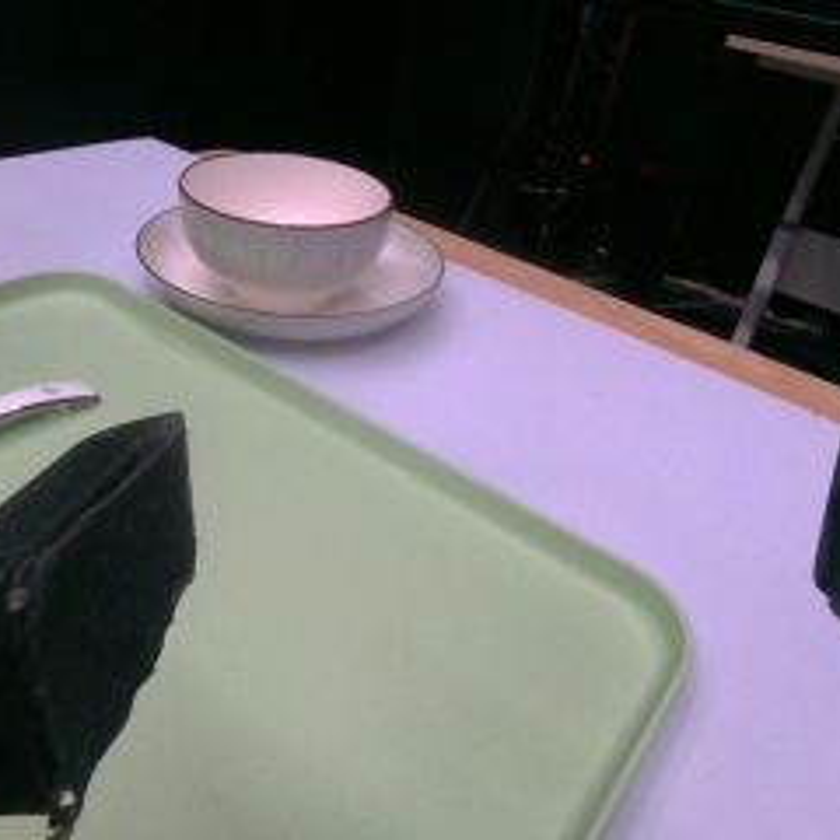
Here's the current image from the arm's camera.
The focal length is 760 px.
**I'm wondering whether the bowl is less wide than 65 mm.
A. No
B. Yes**
A.

**How far apart are the tray at pixel (x=421, y=666) and the saucer at pixel (x=397, y=285) in real space, point to point?
A. 479 mm
B. 143 mm
C. 78 mm
D. 262 mm**
D.

**Compute the depth of the tray in camera coordinates.
A. 250 mm
B. 119 mm
C. 57 mm**
A.

